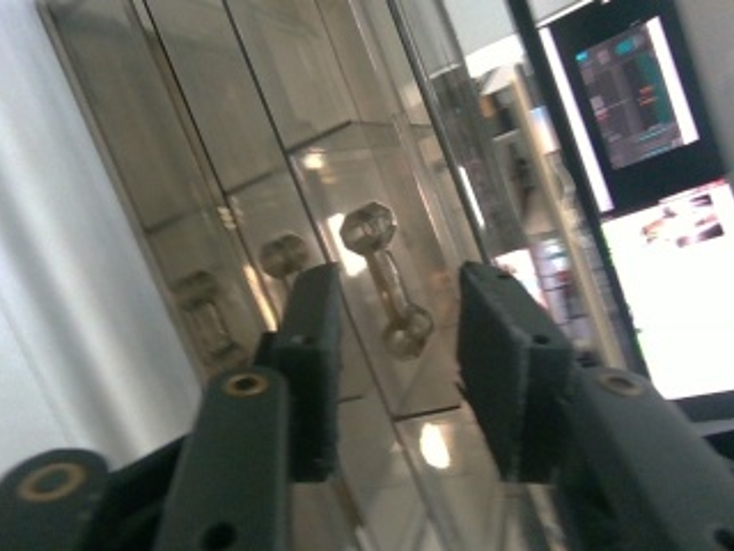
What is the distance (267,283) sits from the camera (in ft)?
0.47

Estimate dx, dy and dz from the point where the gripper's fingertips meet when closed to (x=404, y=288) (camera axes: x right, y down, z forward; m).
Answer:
(0.003, -0.005, 0.011)

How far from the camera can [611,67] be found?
1500 millimetres

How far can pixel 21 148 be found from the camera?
133mm

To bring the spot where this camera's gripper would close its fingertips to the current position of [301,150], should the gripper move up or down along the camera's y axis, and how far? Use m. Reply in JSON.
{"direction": "up", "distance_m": 0.042}

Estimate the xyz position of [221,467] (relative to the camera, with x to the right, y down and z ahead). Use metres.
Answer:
(-0.016, 0.021, 0.054)

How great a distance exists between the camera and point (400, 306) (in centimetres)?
12.4

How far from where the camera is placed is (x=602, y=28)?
1480 mm

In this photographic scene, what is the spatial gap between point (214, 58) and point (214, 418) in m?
0.11

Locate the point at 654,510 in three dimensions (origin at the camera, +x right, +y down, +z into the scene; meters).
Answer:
(0.028, 0.023, 0.050)

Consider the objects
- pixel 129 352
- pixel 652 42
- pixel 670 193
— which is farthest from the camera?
pixel 670 193

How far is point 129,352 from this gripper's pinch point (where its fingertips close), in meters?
0.09

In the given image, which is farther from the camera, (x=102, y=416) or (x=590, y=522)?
(x=102, y=416)

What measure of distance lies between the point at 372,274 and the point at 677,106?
1.71 m

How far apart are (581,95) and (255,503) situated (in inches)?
68.47

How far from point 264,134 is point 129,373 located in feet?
0.26

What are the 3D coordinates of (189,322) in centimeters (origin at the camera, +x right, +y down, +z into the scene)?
(-5.7, 1.5, 15.8)

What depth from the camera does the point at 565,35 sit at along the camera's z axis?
4.970 ft

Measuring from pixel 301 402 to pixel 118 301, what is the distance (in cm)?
9.7

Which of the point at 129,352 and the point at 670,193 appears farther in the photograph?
the point at 670,193

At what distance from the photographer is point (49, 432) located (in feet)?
0.39

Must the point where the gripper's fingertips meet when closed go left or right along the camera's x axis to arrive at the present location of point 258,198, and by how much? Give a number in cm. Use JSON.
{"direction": "left", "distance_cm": 3.8}

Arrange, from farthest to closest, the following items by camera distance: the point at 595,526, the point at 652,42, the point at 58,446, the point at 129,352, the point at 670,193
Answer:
the point at 670,193, the point at 652,42, the point at 129,352, the point at 58,446, the point at 595,526

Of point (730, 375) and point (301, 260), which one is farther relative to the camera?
point (730, 375)

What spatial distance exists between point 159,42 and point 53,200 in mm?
54

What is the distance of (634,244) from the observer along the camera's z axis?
163.1 cm

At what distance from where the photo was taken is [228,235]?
14.8cm
